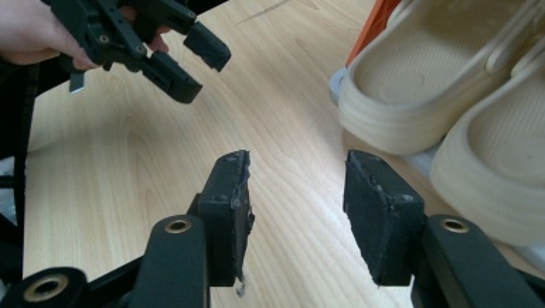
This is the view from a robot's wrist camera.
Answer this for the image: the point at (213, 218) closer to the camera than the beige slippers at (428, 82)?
yep
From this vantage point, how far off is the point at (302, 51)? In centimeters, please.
36.2 cm
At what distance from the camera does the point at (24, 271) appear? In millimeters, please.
270 mm
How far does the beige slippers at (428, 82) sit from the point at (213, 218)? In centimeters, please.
21.9 cm
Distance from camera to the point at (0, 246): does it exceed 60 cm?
nope
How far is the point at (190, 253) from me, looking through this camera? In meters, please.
0.060 m
